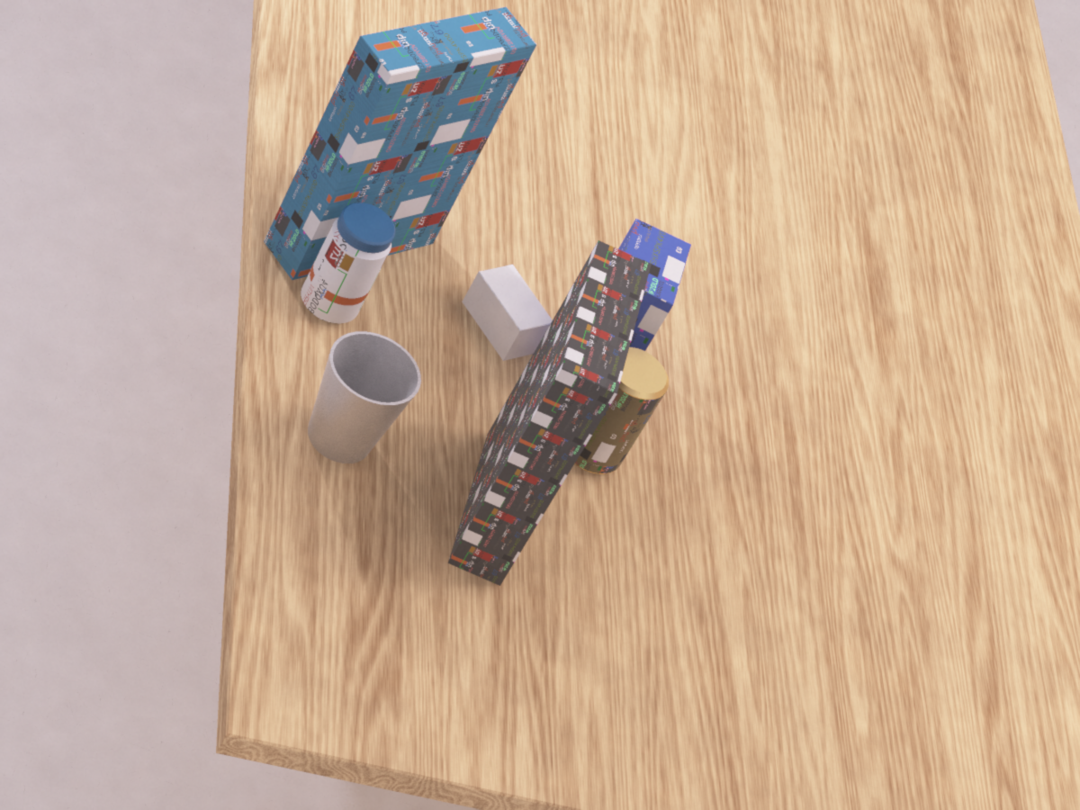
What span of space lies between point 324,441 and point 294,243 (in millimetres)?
238

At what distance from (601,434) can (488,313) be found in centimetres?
19.2

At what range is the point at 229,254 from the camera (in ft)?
13.546

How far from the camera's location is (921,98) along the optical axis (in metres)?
3.729

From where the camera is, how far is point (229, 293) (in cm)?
408.0

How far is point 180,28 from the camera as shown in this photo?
4.388 m

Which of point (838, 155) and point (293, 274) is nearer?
point (293, 274)

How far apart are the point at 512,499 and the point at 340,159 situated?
384 mm

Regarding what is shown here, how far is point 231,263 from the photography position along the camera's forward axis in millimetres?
4119

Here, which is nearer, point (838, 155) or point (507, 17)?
point (507, 17)

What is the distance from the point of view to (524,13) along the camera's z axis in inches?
139.39

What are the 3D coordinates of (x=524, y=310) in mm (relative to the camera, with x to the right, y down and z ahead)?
(-16, -93, 3142)

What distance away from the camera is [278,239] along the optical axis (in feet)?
10.209

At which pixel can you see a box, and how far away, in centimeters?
[507, 311], 313.2 centimeters

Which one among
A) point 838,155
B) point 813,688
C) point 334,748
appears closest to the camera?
point 334,748

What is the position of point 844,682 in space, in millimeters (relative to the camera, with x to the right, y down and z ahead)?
(293, 267, 3039)

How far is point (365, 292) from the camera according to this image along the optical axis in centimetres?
307.1

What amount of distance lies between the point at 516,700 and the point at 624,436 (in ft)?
1.056
